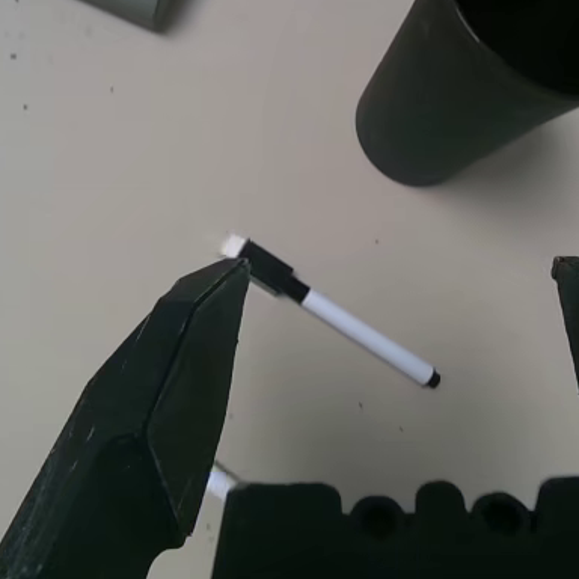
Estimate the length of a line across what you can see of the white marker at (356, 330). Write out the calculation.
Physical size ≈ 10.8 cm
Edge pixels: (225, 242), (437, 384)
Size in pixels = √((437 - 225)² + (384 - 242)²) = 255 px
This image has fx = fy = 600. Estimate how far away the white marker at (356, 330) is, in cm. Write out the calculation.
Distance from the camera = focal length × physical size / size in pixels = 600 × 10.8 / 255 = 25.4 cm
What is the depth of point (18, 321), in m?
0.213
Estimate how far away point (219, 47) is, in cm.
26.6
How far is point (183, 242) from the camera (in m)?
0.239
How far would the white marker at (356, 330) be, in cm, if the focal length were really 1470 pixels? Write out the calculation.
Distance from the camera = focal length × physical size / size in pixels = 1470 × 10.8 / 255 = 62.3 cm
